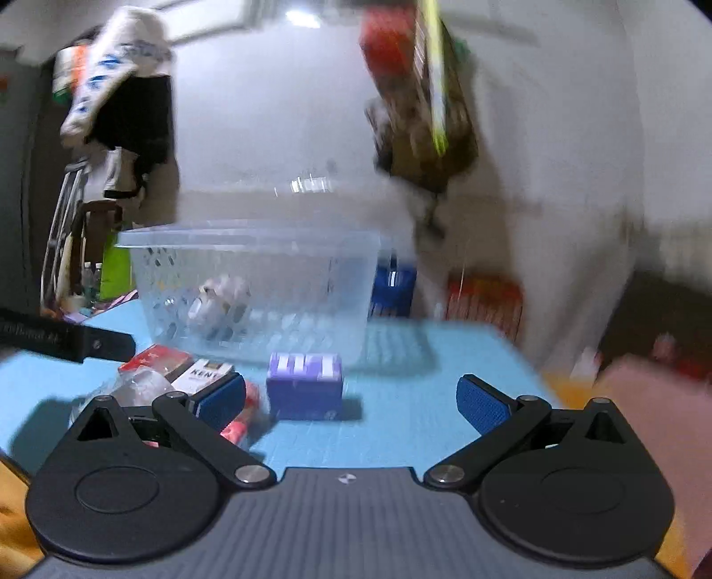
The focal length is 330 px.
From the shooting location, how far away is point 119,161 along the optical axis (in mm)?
994

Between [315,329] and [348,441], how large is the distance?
110mm

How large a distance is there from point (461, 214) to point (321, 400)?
93.8 centimetres

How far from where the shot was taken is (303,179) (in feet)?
3.486

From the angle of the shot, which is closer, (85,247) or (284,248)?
(284,248)

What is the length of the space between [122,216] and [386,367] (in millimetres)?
1386

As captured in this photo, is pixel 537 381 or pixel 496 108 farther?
pixel 496 108

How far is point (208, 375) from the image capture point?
0.831 feet

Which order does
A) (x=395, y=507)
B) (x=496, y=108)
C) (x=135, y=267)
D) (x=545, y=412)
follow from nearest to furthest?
(x=395, y=507)
(x=545, y=412)
(x=135, y=267)
(x=496, y=108)

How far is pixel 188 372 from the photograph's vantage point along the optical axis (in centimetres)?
25.3

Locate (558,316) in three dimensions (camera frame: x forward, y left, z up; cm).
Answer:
(102.5, -73.9, -6.6)

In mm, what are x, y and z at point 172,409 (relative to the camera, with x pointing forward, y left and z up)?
(77, 49, -30)

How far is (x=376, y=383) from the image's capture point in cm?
29.5

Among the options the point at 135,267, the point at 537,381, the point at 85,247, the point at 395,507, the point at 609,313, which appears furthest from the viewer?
the point at 85,247

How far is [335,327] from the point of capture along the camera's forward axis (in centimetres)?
29.2

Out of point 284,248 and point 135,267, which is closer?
point 284,248

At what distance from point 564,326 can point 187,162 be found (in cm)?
154.9

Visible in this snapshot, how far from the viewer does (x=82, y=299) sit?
109.1cm

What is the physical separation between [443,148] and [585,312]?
82.0 centimetres

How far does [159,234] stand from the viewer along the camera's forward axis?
25.6cm

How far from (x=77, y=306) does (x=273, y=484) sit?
154.5cm

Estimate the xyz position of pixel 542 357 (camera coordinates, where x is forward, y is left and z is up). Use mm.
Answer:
(1067, -703, -222)

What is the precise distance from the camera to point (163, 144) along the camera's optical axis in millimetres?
1016
